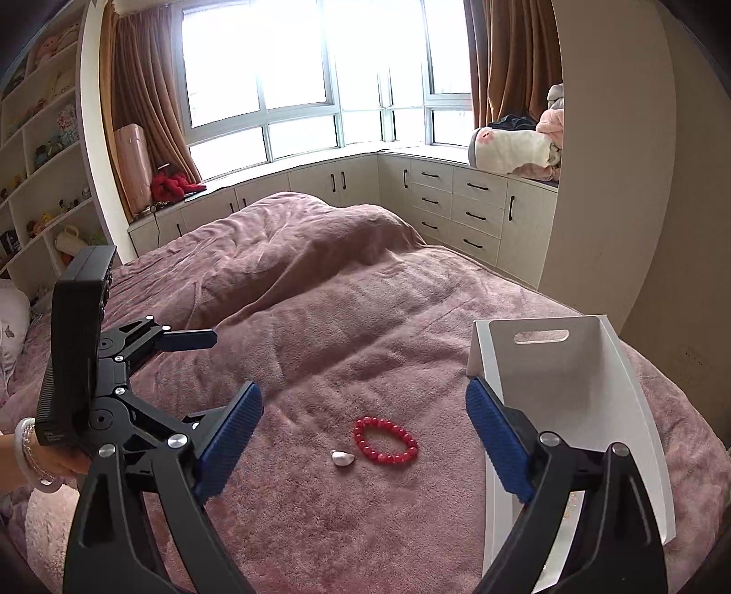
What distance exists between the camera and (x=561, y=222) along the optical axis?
73.3cm

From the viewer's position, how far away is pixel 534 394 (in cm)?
30.8

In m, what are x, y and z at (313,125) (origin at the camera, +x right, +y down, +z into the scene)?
(-0.457, -1.570, 2.084)

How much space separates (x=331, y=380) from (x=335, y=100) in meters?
2.509

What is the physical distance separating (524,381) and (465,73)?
2.217 meters

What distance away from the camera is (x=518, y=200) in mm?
1137

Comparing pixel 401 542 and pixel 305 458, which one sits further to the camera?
pixel 305 458

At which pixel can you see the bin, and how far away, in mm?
(580, 388), 284 mm

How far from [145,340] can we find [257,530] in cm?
22.6

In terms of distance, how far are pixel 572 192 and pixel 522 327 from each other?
696mm

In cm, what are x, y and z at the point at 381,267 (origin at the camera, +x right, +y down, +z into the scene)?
(3.2, -7.2, 55.9)

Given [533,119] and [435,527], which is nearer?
[435,527]

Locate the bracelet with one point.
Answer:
[385,440]

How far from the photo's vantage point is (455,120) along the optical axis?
183.3cm

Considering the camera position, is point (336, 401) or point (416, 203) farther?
point (416, 203)

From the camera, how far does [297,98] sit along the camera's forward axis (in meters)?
1.851

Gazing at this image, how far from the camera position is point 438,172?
149.3cm

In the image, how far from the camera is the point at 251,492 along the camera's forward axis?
248 mm

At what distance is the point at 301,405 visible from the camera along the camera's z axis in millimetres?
349
